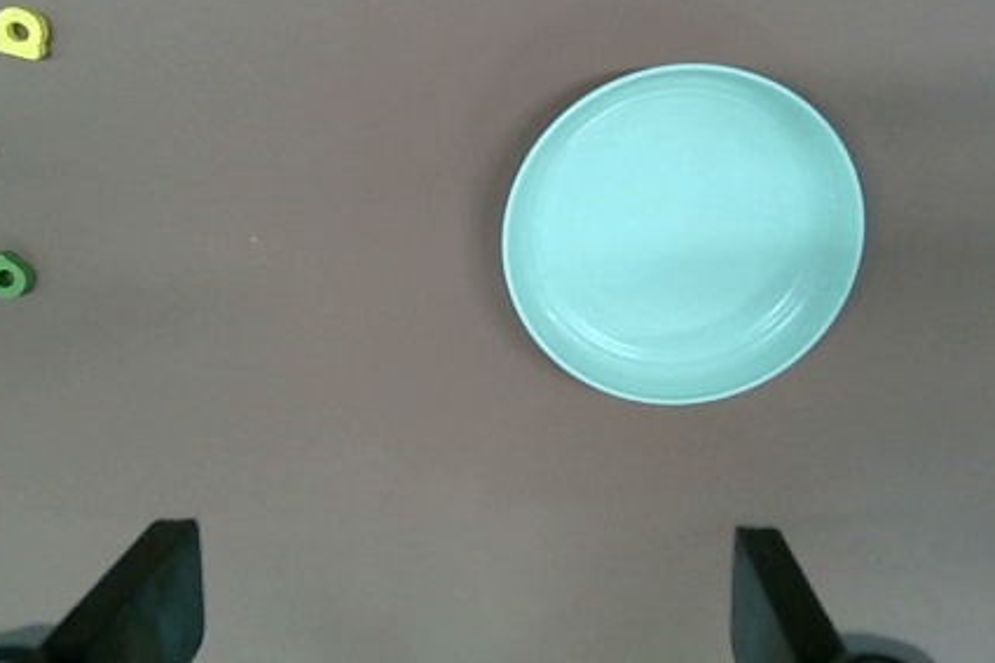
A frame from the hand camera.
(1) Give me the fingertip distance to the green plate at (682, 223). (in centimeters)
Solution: 35.9cm
